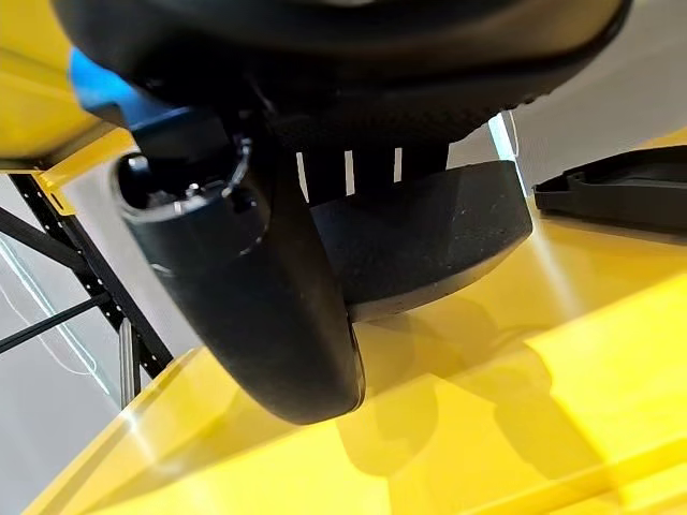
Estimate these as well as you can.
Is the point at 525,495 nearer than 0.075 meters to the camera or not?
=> no
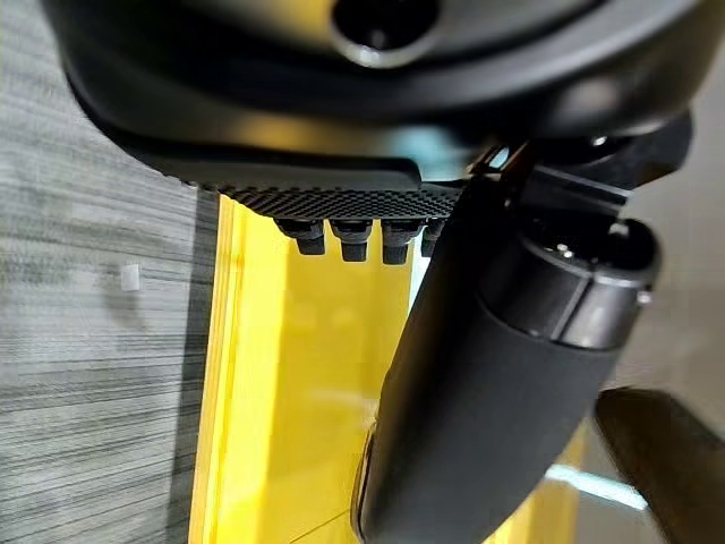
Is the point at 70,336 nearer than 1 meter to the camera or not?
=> yes
